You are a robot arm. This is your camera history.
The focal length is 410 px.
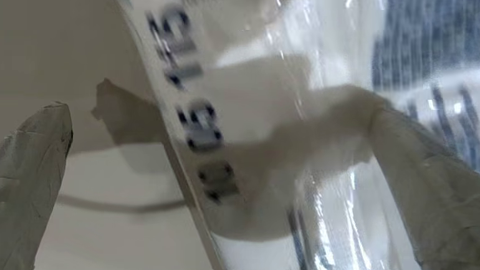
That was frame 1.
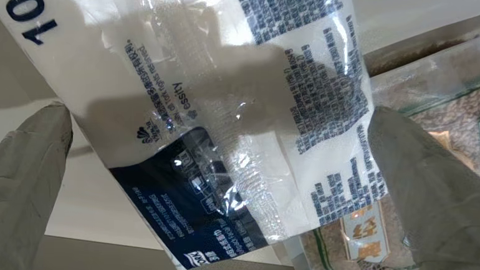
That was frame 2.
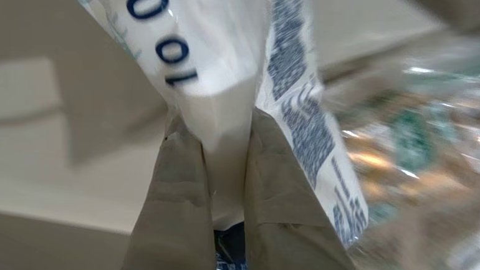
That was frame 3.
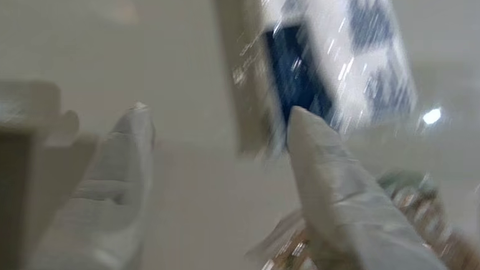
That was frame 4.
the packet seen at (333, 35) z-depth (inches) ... 10.1
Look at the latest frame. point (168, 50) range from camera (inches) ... 10.4
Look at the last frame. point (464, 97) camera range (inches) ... 11.8
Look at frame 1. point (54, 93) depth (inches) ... 5.9
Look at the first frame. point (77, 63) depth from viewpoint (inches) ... 5.7
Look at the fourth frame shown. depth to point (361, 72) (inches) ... 10.3
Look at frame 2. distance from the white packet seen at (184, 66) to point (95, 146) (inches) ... 1.5
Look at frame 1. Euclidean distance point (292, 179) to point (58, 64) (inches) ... 3.7
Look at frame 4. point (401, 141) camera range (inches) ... 11.6
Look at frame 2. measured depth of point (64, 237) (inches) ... 8.8
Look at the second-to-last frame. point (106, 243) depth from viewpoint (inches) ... 11.6
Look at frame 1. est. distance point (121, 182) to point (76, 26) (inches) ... 2.9
